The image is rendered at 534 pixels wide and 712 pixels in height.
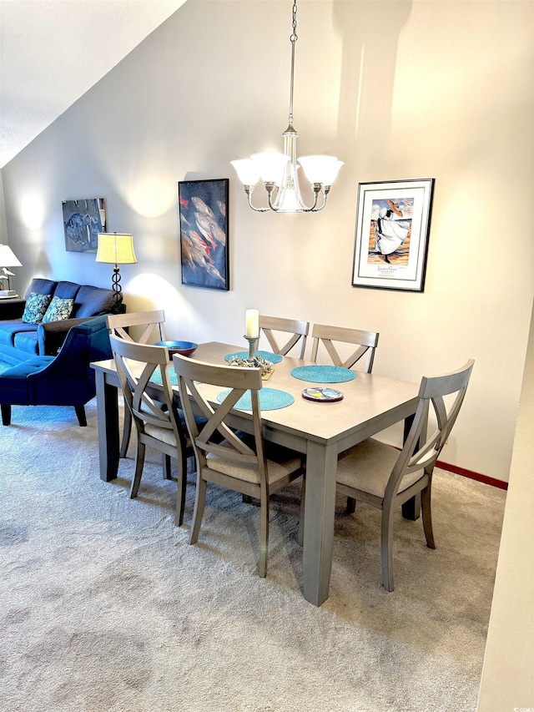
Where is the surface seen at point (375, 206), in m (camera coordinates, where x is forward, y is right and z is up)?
(3.12, 0.72, 0.99)

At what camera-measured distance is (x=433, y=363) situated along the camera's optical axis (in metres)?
3.06

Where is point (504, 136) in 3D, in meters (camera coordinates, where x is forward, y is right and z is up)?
(2.59, 1.30, 1.20)

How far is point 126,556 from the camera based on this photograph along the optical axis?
2.20 m

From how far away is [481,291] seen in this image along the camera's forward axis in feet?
9.15

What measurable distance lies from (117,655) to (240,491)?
75 centimetres

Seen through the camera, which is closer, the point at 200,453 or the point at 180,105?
the point at 200,453

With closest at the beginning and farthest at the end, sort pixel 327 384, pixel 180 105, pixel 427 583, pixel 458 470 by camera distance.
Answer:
1. pixel 427 583
2. pixel 327 384
3. pixel 458 470
4. pixel 180 105

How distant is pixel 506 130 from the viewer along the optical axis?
2578 millimetres

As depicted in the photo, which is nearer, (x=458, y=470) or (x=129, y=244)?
(x=458, y=470)

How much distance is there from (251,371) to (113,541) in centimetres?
121

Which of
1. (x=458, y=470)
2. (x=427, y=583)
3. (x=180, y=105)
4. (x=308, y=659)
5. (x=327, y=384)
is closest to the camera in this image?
(x=308, y=659)

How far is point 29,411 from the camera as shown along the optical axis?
3.98 metres

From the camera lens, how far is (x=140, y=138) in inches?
182

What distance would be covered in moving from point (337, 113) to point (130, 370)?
7.25 feet

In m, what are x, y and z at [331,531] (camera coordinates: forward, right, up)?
(1.92, 0.26, -0.71)

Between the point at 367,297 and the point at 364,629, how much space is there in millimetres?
2104

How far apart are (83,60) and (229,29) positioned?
1737 mm

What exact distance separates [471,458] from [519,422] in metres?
2.56

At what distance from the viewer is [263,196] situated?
377 cm

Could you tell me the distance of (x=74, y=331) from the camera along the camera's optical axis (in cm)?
348

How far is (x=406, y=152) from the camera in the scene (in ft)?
9.69
